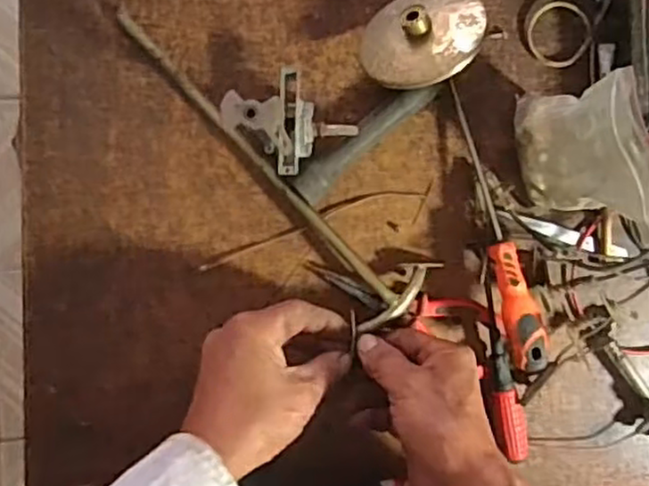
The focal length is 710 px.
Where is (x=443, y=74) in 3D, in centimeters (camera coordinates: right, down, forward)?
(8.2, -11.4, 46.2)

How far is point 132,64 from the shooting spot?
52.6 cm

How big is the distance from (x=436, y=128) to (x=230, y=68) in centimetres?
15.9

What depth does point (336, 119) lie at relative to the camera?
0.53 metres

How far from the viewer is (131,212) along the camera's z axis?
535 millimetres

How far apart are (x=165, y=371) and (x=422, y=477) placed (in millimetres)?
209

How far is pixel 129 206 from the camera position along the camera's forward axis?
0.54m

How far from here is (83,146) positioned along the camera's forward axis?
0.53m

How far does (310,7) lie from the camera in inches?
20.66

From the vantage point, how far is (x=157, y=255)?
0.54 metres

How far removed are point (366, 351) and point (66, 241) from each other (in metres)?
0.23

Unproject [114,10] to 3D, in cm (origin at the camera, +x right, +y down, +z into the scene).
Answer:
(-14.4, -16.7, 52.1)

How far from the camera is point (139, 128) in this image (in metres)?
0.53

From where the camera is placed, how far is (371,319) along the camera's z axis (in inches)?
20.45

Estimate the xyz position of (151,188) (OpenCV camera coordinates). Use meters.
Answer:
(-0.119, -0.042, 0.535)
